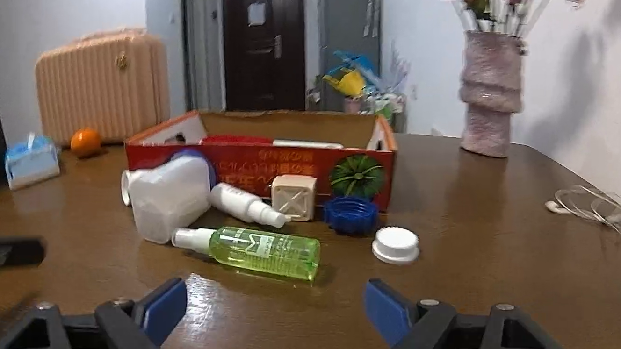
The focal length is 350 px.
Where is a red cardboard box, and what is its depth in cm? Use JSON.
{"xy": [263, 164], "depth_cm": 37.8}
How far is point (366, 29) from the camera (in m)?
2.757
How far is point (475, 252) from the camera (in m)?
0.292
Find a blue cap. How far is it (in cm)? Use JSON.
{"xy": [350, 216], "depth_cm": 32.8}
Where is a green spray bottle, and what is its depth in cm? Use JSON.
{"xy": [258, 250], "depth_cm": 26.7}
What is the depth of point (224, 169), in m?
0.390
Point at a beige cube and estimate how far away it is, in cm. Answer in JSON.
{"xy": [294, 197], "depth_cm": 35.0}
